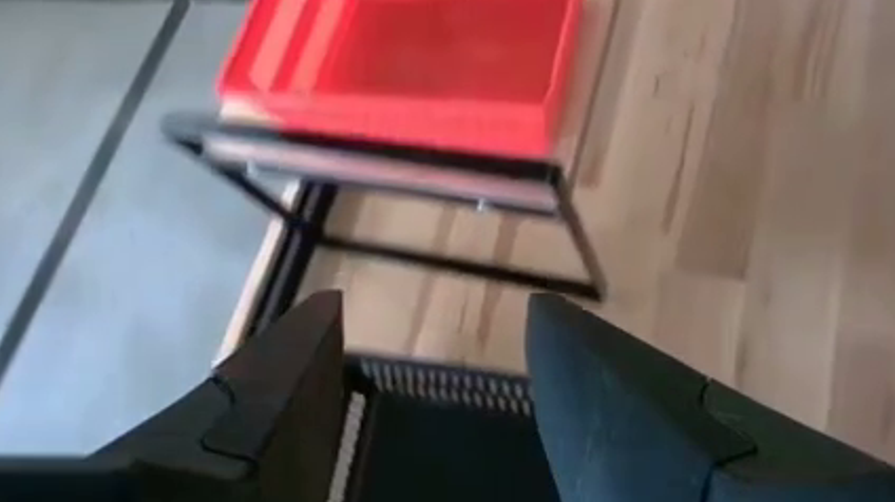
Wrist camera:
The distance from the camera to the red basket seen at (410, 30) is 35cm.
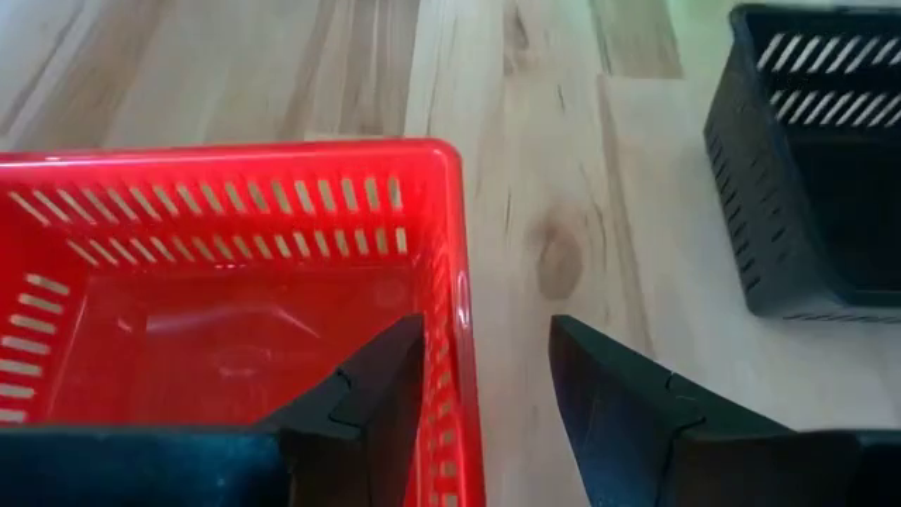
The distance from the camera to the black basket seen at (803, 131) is 20cm.
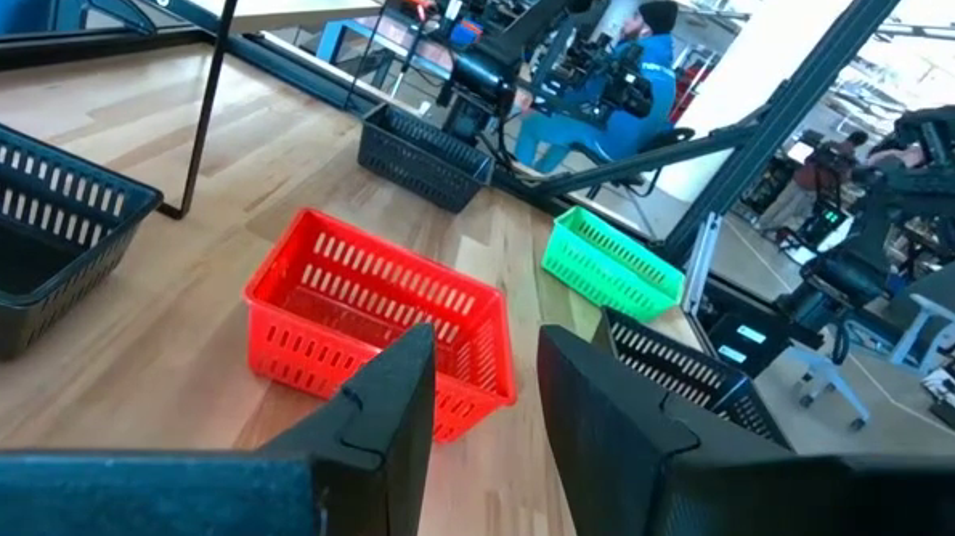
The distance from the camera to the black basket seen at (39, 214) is 29cm.
